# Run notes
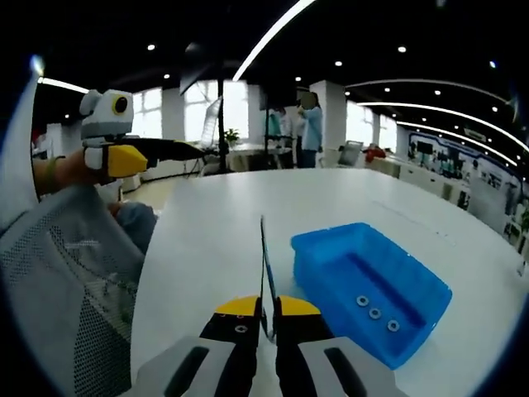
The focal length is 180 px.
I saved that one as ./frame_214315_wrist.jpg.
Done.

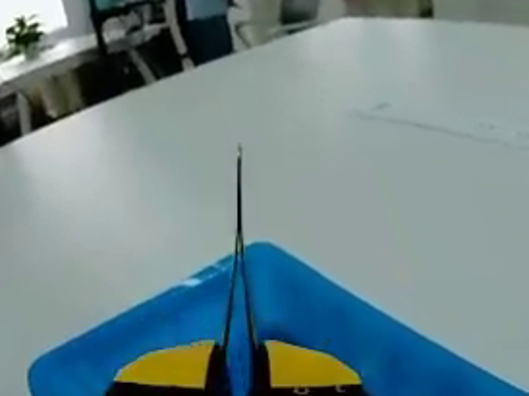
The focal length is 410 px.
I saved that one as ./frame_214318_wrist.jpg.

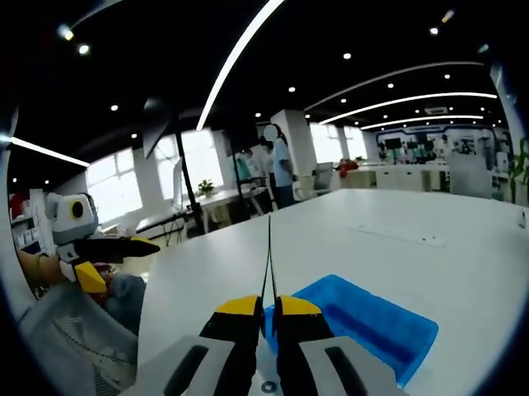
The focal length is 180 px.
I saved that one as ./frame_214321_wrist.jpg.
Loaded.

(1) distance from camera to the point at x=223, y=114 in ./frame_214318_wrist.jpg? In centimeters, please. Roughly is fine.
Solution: 52 cm
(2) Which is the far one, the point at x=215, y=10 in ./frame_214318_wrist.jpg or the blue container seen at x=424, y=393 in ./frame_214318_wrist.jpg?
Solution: the point at x=215, y=10 in ./frame_214318_wrist.jpg
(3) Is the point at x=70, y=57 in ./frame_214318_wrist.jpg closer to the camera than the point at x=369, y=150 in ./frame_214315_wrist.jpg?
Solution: yes
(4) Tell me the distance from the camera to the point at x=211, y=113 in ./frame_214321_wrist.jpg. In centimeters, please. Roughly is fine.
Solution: 350 cm
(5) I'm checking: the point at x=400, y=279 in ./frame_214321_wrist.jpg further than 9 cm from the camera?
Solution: yes
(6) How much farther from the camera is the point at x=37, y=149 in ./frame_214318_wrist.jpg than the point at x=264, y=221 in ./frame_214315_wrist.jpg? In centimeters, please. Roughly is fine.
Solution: 21 cm
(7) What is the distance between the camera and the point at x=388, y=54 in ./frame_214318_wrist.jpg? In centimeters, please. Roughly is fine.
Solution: 64 cm
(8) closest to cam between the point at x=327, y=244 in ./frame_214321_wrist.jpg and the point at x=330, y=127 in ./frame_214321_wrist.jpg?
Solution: the point at x=327, y=244 in ./frame_214321_wrist.jpg
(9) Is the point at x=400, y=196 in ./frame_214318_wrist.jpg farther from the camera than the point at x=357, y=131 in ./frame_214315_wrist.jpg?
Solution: no
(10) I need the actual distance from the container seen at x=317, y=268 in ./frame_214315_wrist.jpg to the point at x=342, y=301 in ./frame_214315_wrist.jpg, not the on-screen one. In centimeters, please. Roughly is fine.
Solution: 4 cm
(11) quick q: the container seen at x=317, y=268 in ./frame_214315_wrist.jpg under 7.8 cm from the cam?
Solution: no
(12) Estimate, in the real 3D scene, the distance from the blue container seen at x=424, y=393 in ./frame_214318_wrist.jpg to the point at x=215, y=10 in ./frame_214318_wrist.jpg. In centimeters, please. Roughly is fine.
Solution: 209 cm
